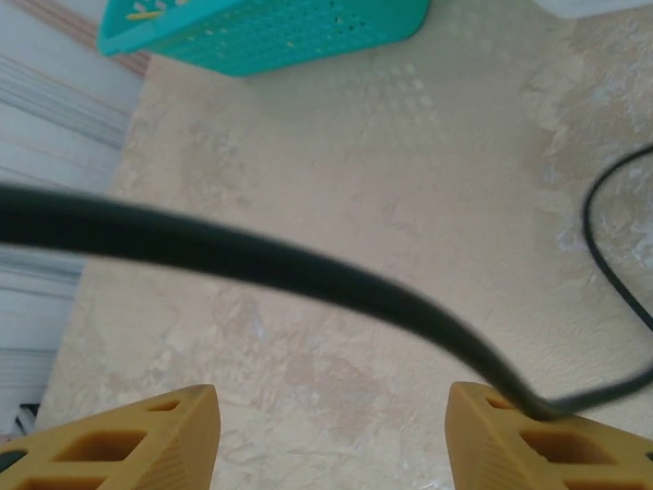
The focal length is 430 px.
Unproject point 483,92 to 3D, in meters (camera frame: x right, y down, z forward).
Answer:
(0.082, -0.080, 0.225)

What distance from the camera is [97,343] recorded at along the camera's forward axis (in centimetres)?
44.6

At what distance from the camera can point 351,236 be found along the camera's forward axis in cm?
26.0

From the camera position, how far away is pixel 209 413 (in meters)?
0.088

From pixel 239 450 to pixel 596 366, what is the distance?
21.5 cm

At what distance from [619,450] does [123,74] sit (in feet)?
2.162

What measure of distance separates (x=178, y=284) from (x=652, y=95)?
0.341 metres

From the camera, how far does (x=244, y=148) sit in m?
0.356

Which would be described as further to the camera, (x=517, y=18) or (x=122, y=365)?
(x=122, y=365)

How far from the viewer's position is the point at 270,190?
0.320m

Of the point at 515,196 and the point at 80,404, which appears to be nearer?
the point at 515,196

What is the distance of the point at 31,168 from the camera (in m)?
0.519

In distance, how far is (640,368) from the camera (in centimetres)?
15.6

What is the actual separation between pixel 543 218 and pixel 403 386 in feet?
0.342

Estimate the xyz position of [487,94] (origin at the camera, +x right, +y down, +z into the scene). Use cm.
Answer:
(8.4, -7.9, 22.3)

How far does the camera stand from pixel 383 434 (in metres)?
0.216

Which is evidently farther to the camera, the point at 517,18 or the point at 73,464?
the point at 517,18
